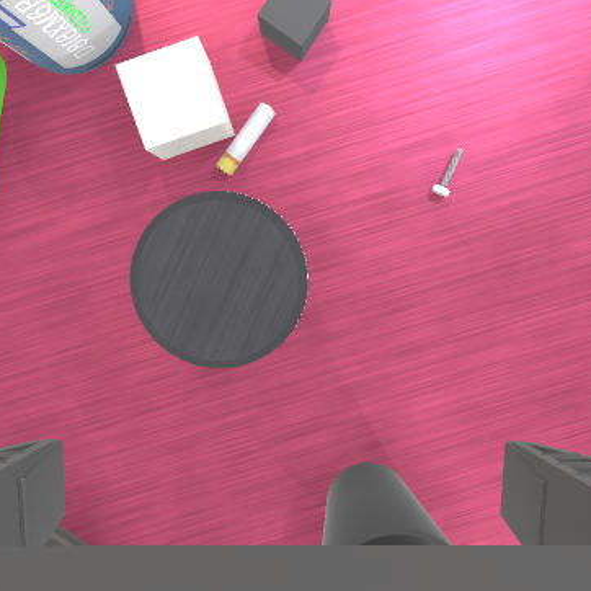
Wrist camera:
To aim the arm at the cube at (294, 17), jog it 0.5 cm to the right and 15.9 cm up.
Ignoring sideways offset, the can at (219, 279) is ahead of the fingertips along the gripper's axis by 11.4 cm.
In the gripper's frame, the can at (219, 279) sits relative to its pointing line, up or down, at 3.1 cm up.
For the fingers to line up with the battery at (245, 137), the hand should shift 2.3 cm to the left.
